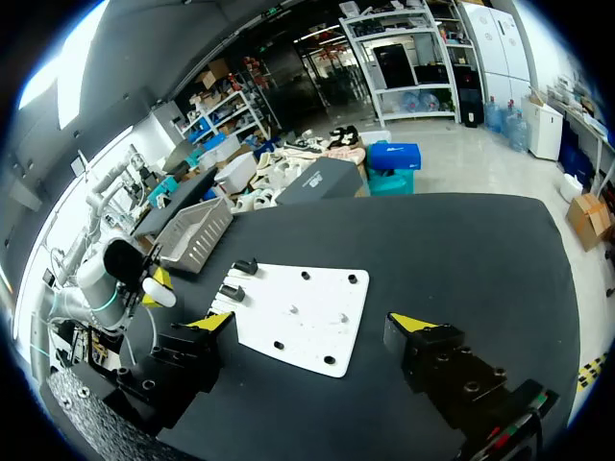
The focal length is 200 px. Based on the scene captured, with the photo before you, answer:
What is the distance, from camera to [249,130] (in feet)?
10.847

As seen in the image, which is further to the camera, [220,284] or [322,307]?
[220,284]

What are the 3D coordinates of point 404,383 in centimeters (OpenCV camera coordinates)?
(10.7, 16.5, 17.4)

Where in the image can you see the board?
(307, 307)

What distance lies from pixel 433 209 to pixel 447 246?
87 mm

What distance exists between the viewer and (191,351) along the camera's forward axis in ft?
0.200

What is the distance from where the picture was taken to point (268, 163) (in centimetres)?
113.4

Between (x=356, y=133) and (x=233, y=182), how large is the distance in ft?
3.653

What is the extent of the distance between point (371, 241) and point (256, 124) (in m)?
3.636

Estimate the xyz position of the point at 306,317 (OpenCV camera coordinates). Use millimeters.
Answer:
(-8, 111, 281)

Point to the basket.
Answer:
(197,226)

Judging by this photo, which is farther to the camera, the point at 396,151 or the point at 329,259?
the point at 396,151

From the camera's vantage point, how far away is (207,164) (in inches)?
100.30

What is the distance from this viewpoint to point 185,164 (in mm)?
3092

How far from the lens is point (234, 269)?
1.386 feet

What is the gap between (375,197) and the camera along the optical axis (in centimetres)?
39.5

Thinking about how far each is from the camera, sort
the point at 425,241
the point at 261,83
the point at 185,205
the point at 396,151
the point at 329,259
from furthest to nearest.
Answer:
the point at 261,83, the point at 185,205, the point at 396,151, the point at 329,259, the point at 425,241

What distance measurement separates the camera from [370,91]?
2308 millimetres

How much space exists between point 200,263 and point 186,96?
5291 mm
